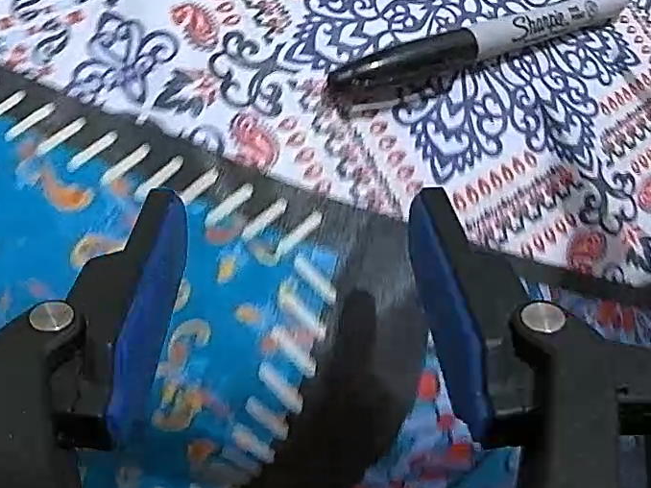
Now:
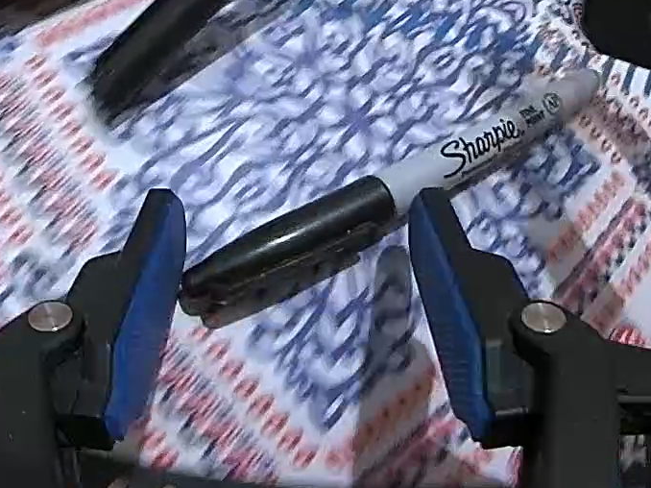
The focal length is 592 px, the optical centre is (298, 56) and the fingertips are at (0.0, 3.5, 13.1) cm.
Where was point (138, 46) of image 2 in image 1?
out of view
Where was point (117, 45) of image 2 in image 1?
out of view
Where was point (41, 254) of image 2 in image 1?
[247, 32]
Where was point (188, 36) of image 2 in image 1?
out of view
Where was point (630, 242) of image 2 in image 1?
out of view
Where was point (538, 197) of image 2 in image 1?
[595, 68]
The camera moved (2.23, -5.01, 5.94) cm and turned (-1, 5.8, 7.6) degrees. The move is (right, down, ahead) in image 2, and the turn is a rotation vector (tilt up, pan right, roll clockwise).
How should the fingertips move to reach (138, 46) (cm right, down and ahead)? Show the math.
Same point in image 1: out of view, so can't triangulate
Depth by eye: about 13.3 cm
Right of the camera = (x - centre x) * depth / focal length = (138 - 298) * 13.3 / 592 = -3.6 cm
Down from the camera = (y - centre y) * depth / focal length = (46 - 56) * 13.3 / 592 = -0.2 cm
Offset = (right, down, depth) - fingertips = (-3.6, -0.2, 13.3) - (0.0, 3.5, 13.1) = (-3.6, -3.7, 0.2) cm
Between the fingers? no
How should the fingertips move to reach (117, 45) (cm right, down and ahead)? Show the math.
Same point in image 1: out of view, so can't triangulate
Depth by eye: about 13.4 cm
Right of the camera = (x - centre x) * depth / focal length = (117 - 298) * 13.4 / 592 = -4.1 cm
Down from the camera = (y - centre y) * depth / focal length = (45 - 56) * 13.4 / 592 = -0.2 cm
Offset = (right, down, depth) - fingertips = (-4.1, -0.2, 13.4) - (0.0, 3.5, 13.1) = (-4.1, -3.7, 0.3) cm
Between the fingers? no
